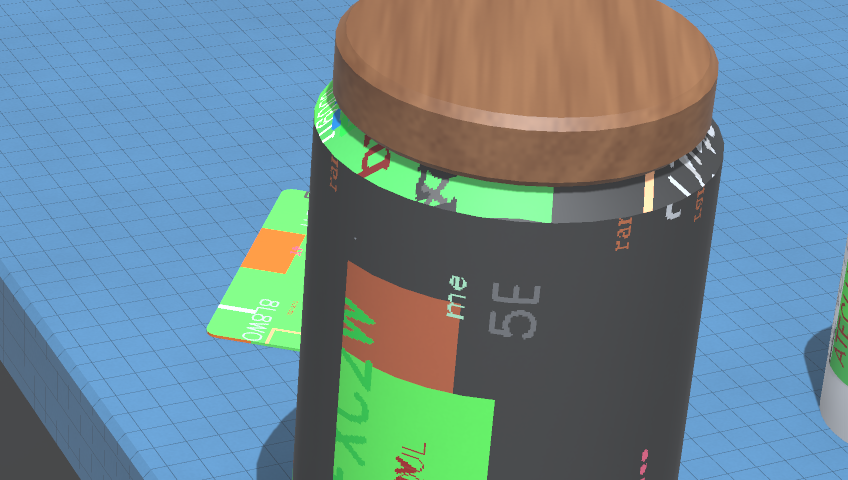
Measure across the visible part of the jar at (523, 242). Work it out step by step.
Actual span ≈ 8.3 cm
Endpoints: (307, 229), (709, 254)
Span in the image = sqrt((709 - 307)^2 + (254 - 229)^2) = 403 px
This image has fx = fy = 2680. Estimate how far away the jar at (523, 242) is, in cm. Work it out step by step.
Depth = focal length * actual span / span in the image = 2680 * 8.3 / 403 = 55.2 cm
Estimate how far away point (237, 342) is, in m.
0.69
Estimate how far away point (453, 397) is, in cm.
53.8
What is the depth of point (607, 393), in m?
0.54
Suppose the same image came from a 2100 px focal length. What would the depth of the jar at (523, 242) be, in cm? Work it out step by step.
Depth = focal length * actual span / span in the image = 2100 * 8.3 / 403 = 43.3 cm
